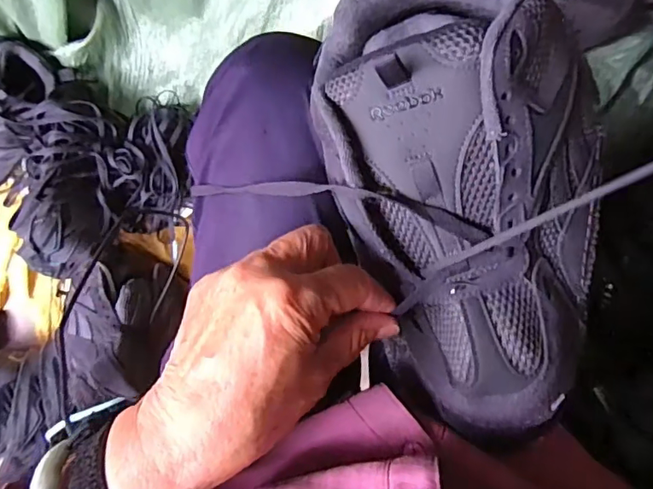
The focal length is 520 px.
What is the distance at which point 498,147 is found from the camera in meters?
0.239

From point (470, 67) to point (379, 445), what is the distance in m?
0.207

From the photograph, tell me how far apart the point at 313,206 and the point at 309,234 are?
0.176ft

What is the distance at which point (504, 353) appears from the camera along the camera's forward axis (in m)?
0.265

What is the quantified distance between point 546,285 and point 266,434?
0.161 meters

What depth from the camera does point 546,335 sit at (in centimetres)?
27.1

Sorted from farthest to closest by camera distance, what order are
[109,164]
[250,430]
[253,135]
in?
[109,164] → [253,135] → [250,430]

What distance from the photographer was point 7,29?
26.95 inches

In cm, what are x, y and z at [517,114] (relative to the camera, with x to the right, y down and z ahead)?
(8.5, -5.8, 23.6)

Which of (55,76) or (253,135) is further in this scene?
(55,76)

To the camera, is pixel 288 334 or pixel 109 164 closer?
pixel 288 334

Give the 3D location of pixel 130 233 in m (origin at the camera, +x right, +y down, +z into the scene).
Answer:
(-0.291, -0.017, 0.756)

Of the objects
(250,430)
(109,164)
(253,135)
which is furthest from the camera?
(109,164)

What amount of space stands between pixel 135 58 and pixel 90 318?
0.392 meters

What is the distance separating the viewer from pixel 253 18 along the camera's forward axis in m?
0.604

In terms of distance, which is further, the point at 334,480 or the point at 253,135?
the point at 253,135

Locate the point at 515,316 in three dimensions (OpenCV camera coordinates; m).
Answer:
(0.095, 0.036, 0.269)

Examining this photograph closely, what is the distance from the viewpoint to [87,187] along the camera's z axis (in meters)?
0.691

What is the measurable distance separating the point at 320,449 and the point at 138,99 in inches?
25.46

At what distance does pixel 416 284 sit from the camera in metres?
0.276

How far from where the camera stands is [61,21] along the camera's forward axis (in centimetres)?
67.0

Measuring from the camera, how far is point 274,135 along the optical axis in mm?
314

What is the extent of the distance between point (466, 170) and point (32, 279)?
0.736 metres
